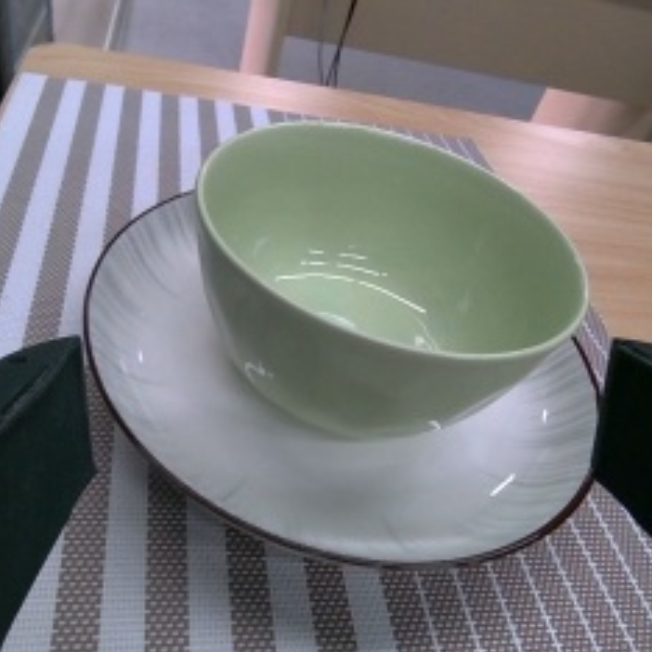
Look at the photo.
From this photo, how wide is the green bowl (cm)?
about 11.8 cm
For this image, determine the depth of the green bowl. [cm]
about 25.2 cm
